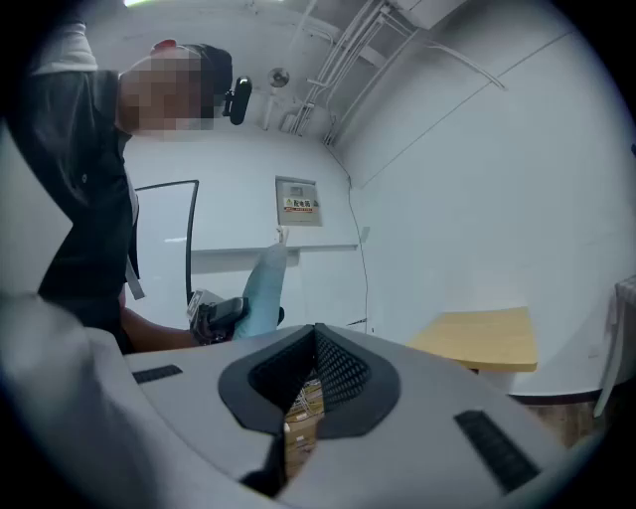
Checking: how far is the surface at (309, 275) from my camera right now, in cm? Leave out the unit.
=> 134.6
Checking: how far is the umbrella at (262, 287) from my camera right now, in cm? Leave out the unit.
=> 22.8
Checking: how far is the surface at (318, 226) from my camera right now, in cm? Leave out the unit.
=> 148.6
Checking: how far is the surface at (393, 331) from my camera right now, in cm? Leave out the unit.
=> 131.1
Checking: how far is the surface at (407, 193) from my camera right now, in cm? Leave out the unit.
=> 113.2
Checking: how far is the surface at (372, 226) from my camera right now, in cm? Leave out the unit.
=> 153.8
